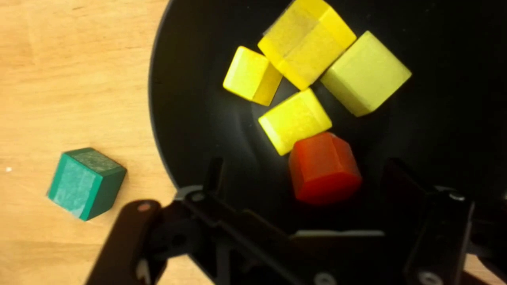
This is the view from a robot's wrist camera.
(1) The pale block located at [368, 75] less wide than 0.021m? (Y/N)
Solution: N.
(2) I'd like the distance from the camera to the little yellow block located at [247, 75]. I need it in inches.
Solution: 6.8in.
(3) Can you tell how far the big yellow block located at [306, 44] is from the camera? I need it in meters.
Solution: 0.157m.
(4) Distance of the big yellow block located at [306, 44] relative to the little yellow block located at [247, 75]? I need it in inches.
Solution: 1.5in.
